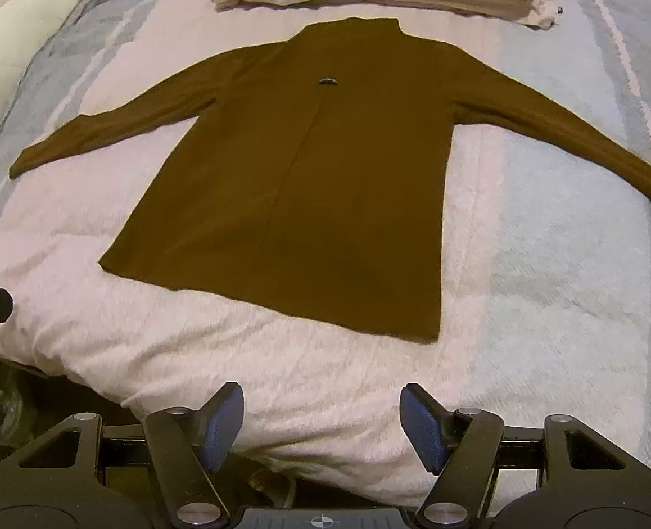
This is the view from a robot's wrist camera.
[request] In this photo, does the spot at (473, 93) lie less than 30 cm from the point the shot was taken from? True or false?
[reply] false
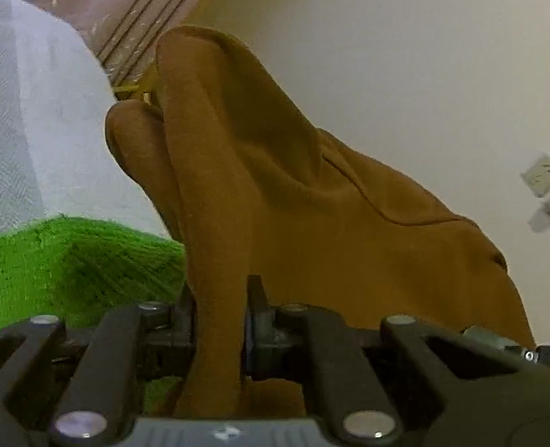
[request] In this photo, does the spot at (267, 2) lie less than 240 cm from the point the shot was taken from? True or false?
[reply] true
